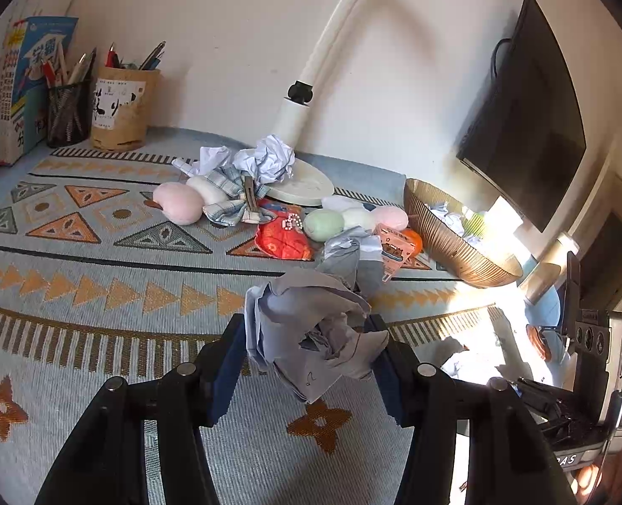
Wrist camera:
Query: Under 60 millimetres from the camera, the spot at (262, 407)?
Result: No.
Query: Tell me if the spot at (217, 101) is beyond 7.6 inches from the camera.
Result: Yes.
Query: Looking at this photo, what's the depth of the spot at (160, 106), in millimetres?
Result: 319
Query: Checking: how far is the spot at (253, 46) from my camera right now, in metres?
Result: 0.303
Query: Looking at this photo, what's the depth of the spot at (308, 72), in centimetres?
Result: 30.3
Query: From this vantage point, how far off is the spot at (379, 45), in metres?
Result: 0.347
